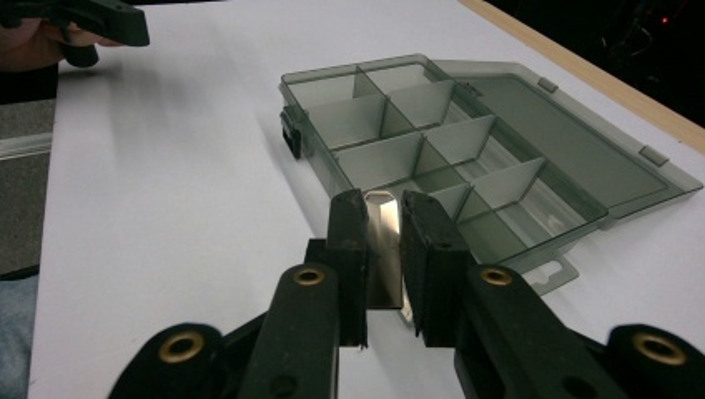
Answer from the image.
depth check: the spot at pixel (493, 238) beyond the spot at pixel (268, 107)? No
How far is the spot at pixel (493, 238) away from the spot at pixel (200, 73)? 29.6 cm
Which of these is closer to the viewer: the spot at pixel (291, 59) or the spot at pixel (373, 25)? The spot at pixel (291, 59)
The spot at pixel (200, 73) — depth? 33.9 cm
